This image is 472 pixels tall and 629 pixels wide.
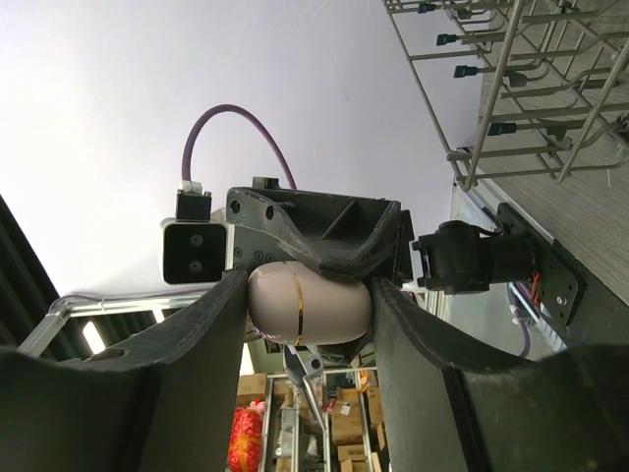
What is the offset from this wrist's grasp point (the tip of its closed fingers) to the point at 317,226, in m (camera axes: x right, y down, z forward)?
(0.004, -0.022, 0.046)

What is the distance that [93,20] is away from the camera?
2.011ft

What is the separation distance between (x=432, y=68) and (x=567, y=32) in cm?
30.6

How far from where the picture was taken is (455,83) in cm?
67.8

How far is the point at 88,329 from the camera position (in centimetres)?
242.1

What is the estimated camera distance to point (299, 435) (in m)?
3.872

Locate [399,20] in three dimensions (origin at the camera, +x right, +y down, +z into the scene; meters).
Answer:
(0.137, -0.353, 0.626)

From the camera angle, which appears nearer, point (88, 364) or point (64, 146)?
point (88, 364)

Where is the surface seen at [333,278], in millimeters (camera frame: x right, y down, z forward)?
(6, 15, 133)

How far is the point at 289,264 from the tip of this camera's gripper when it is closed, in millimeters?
11

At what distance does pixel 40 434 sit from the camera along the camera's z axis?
2.9 cm

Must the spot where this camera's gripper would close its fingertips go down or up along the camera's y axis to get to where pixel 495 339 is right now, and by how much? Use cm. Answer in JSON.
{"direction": "down", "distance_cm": 15.8}

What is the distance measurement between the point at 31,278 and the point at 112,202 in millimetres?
1911

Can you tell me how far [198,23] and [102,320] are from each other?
8.219 ft

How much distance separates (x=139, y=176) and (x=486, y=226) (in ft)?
2.138

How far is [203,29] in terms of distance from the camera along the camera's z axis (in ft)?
2.054

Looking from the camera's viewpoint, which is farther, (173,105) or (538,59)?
(173,105)

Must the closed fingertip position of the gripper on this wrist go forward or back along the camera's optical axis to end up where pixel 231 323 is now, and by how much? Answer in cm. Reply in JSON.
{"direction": "back", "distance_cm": 5.8}

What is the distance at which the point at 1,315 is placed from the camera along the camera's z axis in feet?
7.119

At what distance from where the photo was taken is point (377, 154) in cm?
74.8

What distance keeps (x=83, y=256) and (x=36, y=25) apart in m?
0.460

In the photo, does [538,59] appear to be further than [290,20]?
No

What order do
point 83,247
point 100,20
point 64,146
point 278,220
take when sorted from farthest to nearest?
point 83,247 → point 64,146 → point 100,20 → point 278,220

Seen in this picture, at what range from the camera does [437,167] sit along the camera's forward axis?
764 mm

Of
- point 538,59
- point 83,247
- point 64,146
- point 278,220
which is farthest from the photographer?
point 83,247

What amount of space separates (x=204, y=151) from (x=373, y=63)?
0.349m

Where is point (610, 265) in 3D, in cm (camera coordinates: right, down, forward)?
(28.3, 2.8, 36.5)
